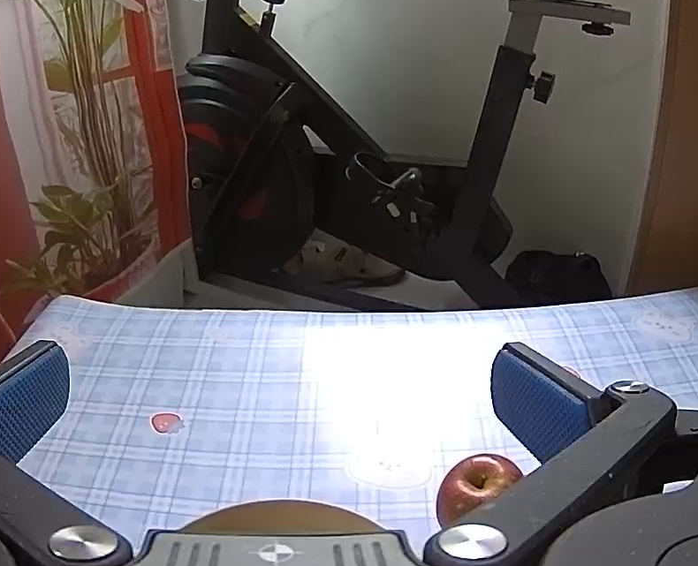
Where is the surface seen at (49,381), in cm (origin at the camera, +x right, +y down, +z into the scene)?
(-5.6, 2.0, 11.5)

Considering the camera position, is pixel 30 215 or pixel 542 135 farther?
pixel 542 135

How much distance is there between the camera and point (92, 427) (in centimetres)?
51.0

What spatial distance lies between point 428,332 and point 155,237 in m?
0.742

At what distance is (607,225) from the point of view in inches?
51.53

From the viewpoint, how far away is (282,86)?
1.166 m

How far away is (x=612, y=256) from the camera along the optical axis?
1329 millimetres

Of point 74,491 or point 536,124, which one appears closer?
point 74,491

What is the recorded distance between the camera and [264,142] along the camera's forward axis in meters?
1.211

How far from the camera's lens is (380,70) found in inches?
51.61

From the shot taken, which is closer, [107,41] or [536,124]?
[107,41]

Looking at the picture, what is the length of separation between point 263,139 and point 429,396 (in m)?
0.790

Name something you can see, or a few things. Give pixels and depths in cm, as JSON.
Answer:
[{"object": "apple", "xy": [477, 485], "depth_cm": 39.3}]

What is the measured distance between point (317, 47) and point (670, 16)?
2.969 ft

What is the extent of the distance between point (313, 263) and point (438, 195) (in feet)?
1.330

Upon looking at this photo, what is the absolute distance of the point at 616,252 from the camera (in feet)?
4.326

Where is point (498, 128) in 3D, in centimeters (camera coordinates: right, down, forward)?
(24.5, -24.4, 102.6)

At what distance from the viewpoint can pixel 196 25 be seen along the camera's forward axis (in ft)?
3.965
